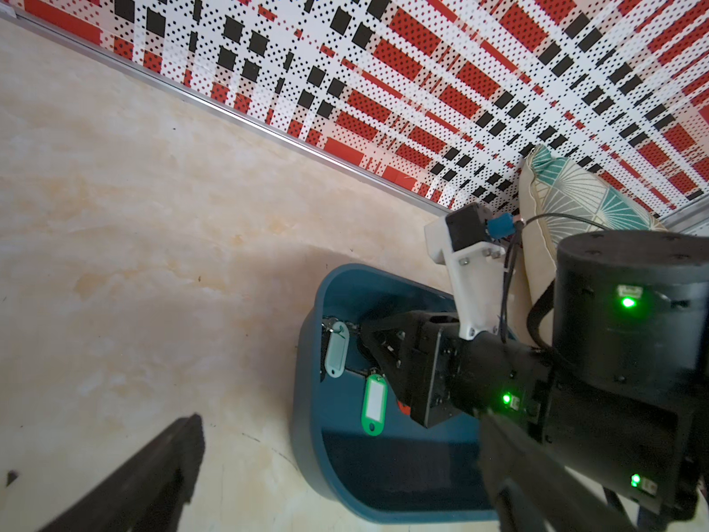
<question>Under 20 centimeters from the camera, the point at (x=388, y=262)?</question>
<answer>No.</answer>
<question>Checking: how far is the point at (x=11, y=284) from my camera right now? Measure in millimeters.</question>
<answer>Roughly 177 millimeters.</answer>
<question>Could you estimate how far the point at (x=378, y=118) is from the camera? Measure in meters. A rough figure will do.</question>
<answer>Roughly 0.46 meters.</answer>
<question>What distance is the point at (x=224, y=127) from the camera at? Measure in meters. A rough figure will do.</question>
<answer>Roughly 0.35 meters.</answer>
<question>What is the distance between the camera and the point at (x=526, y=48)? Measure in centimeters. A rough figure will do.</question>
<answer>Roughly 40 centimeters.</answer>
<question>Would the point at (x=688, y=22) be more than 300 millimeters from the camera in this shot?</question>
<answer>Yes.</answer>
